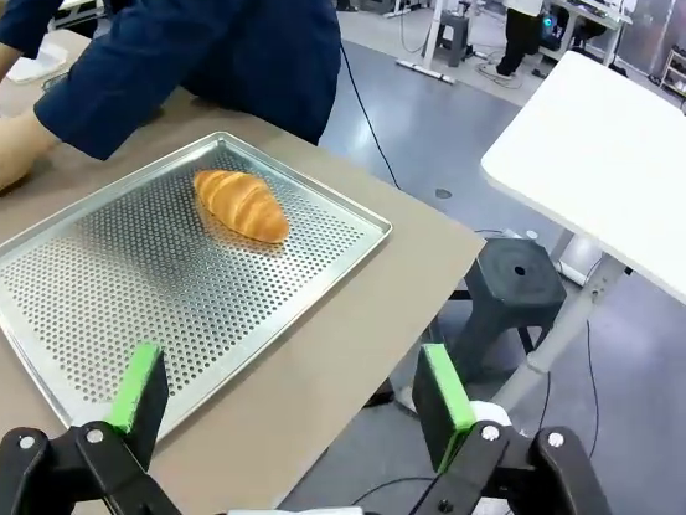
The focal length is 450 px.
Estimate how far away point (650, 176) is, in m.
0.729
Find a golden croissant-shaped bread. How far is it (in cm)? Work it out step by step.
Pixel: (241, 199)
Endpoints: (229, 228), (255, 177)
Size in pixels = √((255 - 229)² + (228 - 177)²) = 57 px
Actual size ≈ 6.6 cm
Depth = focal length · actual size / size in pixels = 450 · 6.6 / 57 = 52.1 cm
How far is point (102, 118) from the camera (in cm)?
49.0
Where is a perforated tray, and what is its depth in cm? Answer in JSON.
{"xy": [133, 266], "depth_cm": 46.2}
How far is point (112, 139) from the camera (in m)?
0.514
